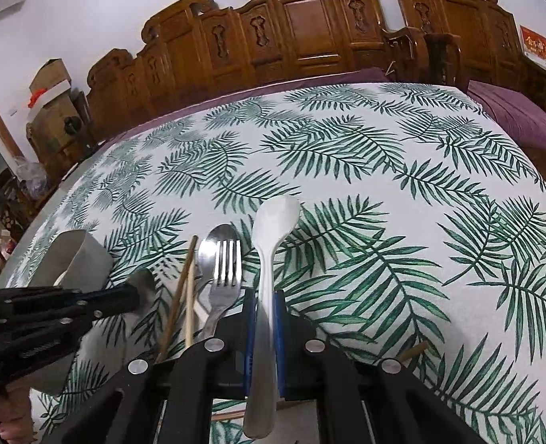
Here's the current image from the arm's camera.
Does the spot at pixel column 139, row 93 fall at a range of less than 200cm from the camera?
yes
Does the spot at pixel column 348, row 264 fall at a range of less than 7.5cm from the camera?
no
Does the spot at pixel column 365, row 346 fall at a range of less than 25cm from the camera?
yes
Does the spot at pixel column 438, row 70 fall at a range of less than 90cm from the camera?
yes
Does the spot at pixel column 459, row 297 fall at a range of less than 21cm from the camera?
yes
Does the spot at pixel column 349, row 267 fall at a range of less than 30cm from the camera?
yes
